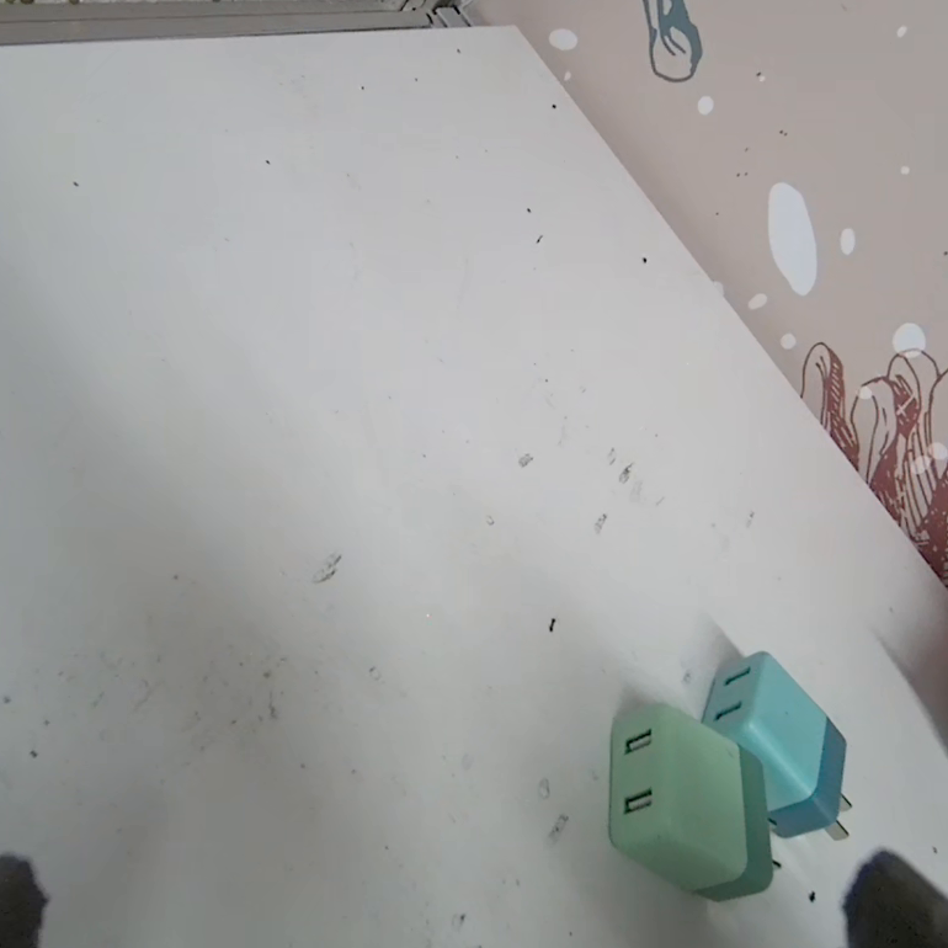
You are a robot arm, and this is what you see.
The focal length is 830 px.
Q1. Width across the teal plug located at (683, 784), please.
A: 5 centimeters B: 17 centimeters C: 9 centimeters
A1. A

